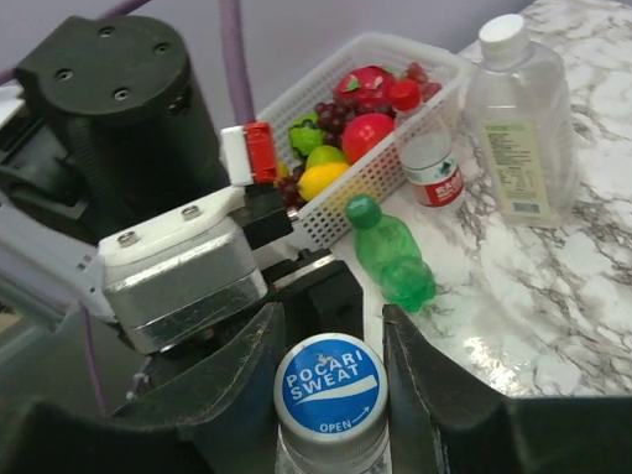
**Which would need the larger protective sleeve, the red-labelled bottle at pixel column 422, row 137 or the red cap at pixel column 406, row 92?**
The red-labelled bottle

**Which of the small green bottle at pixel column 386, row 249 or the red cap at pixel column 406, row 92 would a compact lightbox less easily hold for photographing?**
The small green bottle

